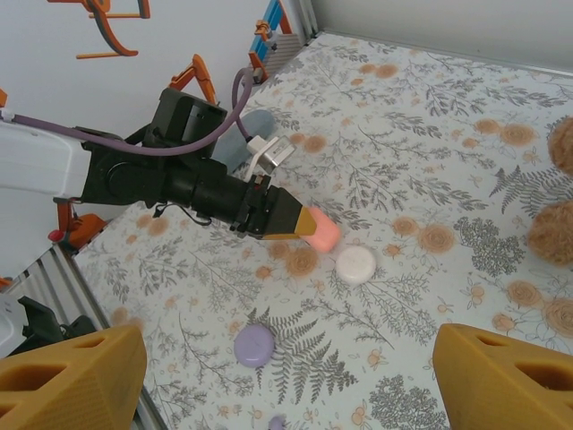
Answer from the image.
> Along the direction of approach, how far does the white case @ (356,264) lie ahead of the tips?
~28.8 cm
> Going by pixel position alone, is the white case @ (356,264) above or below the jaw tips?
above
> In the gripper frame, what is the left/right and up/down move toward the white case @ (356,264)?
8.3 cm to the right, 17.2 cm down
